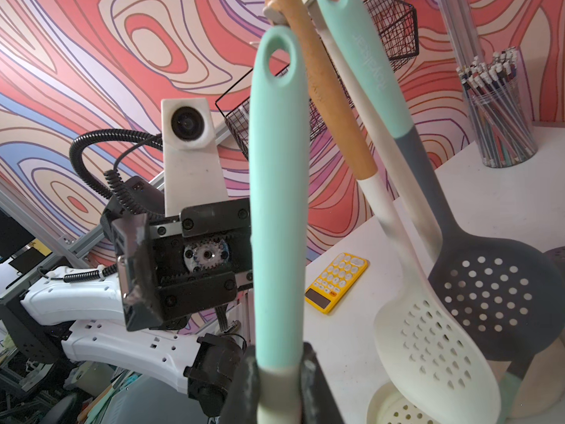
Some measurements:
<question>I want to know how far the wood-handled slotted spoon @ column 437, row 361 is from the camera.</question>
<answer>Somewhere near 9.6 inches.</answer>
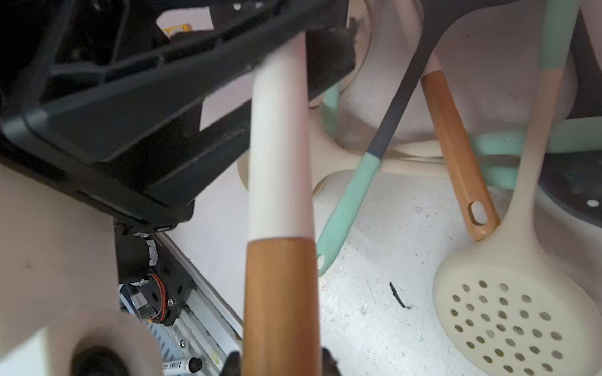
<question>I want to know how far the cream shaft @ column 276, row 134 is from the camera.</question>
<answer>Somewhere near 3.5 inches.</answer>
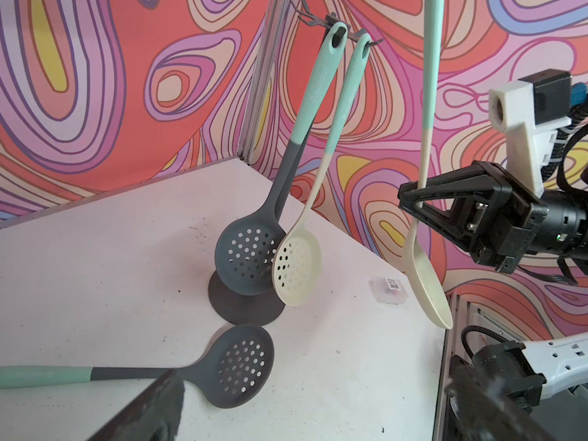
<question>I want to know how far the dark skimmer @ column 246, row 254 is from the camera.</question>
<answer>Somewhere near 16.0 inches.</answer>
